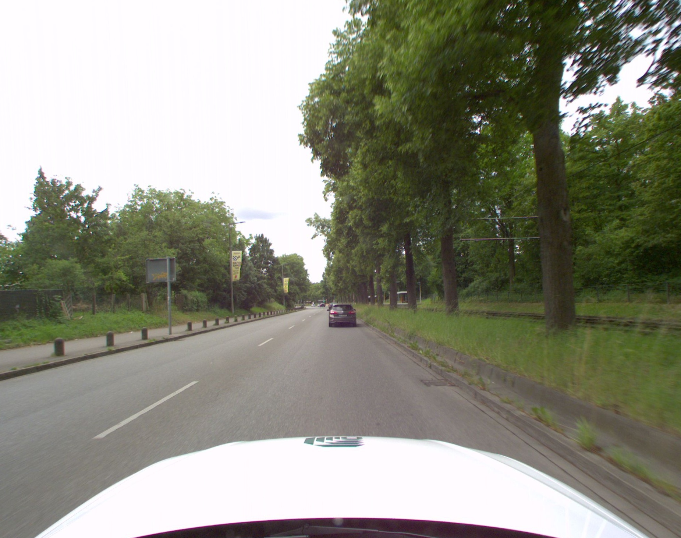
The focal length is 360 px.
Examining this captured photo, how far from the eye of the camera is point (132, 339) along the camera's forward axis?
15365mm

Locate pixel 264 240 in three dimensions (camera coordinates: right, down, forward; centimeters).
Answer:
(-1415, -510, 6634)

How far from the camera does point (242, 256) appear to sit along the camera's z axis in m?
46.0

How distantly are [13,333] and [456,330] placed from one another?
53.5 feet

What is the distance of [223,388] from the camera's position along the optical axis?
6219 mm

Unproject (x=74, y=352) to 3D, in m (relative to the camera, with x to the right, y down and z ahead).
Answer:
(-8.83, 2.72, 11.35)

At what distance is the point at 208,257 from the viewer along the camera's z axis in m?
38.5

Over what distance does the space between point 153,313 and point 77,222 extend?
25.3ft

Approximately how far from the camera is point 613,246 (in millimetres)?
24955

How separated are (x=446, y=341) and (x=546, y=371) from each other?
4261 mm

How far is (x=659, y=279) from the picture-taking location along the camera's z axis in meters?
21.3

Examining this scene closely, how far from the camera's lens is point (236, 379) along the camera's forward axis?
6925mm

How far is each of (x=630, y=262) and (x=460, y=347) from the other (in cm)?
2158

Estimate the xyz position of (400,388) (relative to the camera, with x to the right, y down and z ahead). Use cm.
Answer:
(106, 208, 616)

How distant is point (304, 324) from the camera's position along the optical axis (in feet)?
81.2

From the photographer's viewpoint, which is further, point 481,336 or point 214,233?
point 214,233

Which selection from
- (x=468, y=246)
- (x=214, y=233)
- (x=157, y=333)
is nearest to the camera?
(x=157, y=333)

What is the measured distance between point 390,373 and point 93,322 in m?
17.4

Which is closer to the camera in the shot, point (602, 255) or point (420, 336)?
point (420, 336)

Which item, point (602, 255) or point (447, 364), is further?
point (602, 255)

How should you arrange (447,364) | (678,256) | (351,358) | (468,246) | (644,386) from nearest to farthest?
(644,386)
(447,364)
(351,358)
(678,256)
(468,246)

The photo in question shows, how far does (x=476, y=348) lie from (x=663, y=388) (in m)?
3.79

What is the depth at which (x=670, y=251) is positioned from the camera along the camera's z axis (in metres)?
22.0
